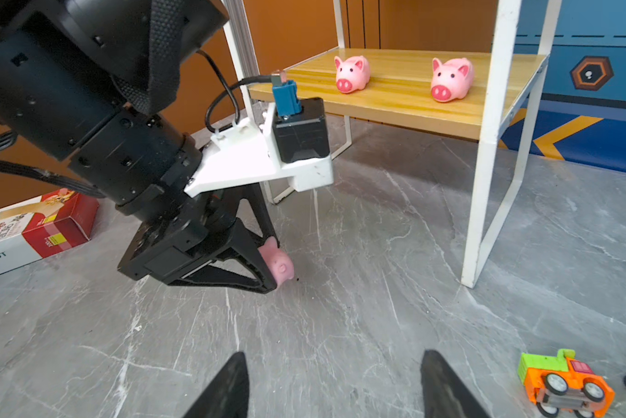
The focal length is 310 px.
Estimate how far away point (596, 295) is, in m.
0.287
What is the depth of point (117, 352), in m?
0.302
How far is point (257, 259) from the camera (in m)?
0.221
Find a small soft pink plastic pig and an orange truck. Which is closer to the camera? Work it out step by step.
Small soft pink plastic pig: pixel (453, 73), depth ≈ 25.4 cm
Orange truck: pixel (563, 386), depth ≈ 20.6 cm
Compare the depths: 20.6 < 25.4
Answer: orange truck
